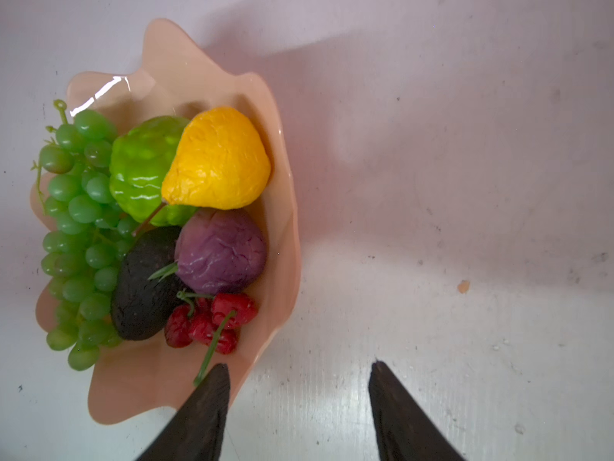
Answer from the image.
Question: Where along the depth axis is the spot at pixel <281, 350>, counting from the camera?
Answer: Depth: 20.1 centimetres.

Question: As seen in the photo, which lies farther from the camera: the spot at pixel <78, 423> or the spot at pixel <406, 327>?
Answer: The farther one is the spot at pixel <78, 423>.

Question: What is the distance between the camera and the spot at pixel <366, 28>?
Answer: 18.3 centimetres.

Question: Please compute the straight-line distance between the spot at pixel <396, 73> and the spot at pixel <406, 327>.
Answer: Approximately 15.8 centimetres.

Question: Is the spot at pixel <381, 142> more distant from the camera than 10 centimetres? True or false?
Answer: True.

